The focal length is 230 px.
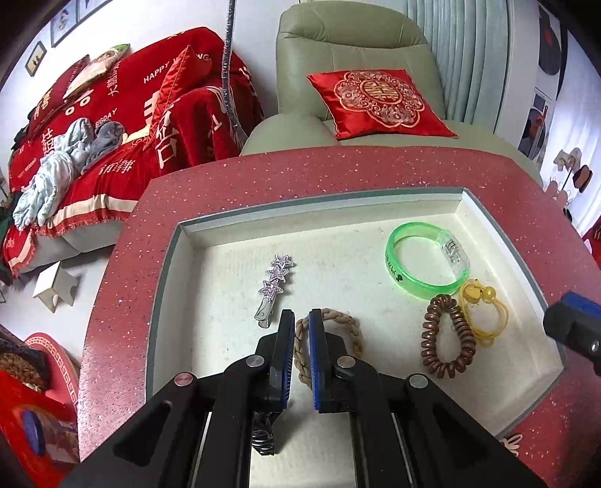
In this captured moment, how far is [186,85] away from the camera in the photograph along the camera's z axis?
0.56 metres

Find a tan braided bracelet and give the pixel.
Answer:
(349, 322)

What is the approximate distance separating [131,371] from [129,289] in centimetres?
8.7

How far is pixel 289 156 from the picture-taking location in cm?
31.5

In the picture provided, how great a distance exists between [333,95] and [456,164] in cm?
52.6

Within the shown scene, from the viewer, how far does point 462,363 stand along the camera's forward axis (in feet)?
0.35

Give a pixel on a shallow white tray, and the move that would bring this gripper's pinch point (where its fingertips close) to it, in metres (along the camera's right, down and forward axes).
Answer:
(210,240), offset (-0.084, -0.050, 0.070)

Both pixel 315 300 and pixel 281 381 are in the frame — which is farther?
pixel 315 300

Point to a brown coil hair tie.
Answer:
(446, 333)

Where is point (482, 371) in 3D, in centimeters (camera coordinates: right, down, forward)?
(13.1, 8.4, 11.6)

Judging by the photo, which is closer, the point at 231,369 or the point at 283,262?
the point at 231,369

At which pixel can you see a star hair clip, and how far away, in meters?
(274,283), 0.169 meters

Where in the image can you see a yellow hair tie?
[482,309]

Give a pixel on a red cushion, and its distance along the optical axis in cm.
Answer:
(379,101), 57.2 cm

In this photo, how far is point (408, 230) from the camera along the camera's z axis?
19.4 centimetres

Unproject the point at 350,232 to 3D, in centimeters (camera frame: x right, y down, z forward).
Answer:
(4.3, -2.2, 20.6)

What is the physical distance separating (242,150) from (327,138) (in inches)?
8.92

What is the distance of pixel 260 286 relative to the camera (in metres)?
0.18

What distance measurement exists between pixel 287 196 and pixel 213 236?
96 millimetres

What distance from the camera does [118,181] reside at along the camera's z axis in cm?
59.3

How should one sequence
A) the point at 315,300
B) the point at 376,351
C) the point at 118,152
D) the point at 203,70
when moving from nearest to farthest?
1. the point at 376,351
2. the point at 315,300
3. the point at 203,70
4. the point at 118,152

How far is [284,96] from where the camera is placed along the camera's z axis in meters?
0.77

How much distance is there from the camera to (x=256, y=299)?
170 mm
